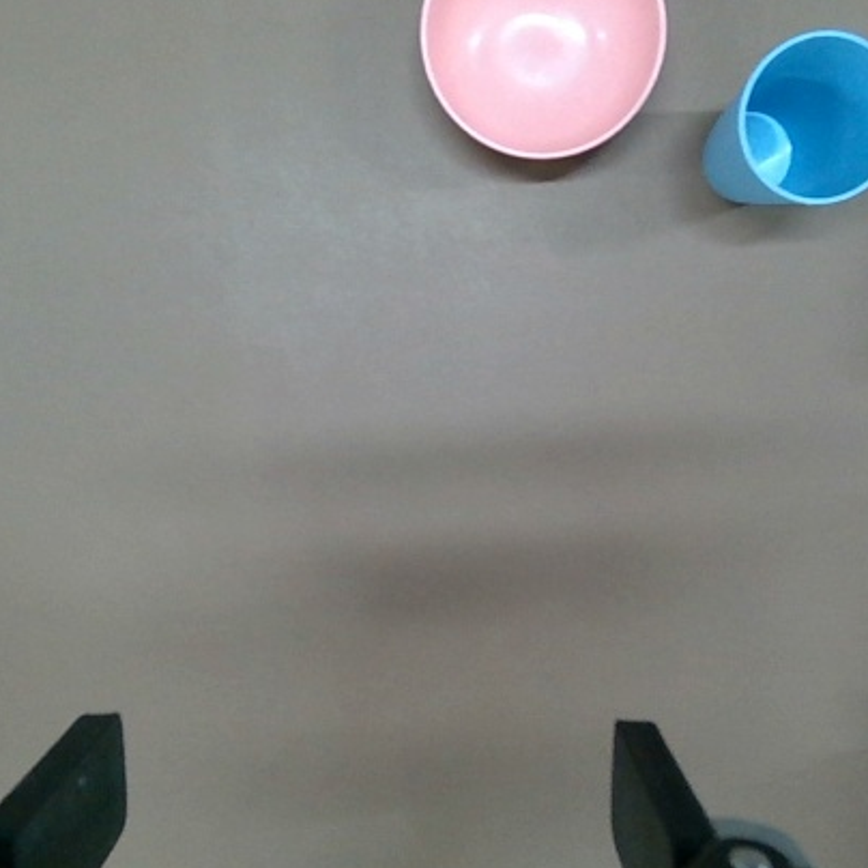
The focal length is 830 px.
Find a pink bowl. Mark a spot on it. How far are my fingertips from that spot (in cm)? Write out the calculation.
Where the fingertips would meet: at (376, 737), depth: about 16.4 cm
Pink bowl: at (542, 13), depth: about 49.1 cm
Forward = object depth - fingertip depth = 49.1 - 16.4 = 32.7 cm
Right of the fingertips: about 7.7 cm
Down from the fingertips: about -31.0 cm
Distance = sqrt(forward^2 + right^2 + down^2) = sqrt(32.7^2 + 7.7^2 + (-31.0)^2) = 45.7 cm
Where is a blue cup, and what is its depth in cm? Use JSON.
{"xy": [815, 125], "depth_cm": 47.3}
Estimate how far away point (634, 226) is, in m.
0.522
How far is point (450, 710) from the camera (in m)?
0.570
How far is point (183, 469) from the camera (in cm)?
54.8
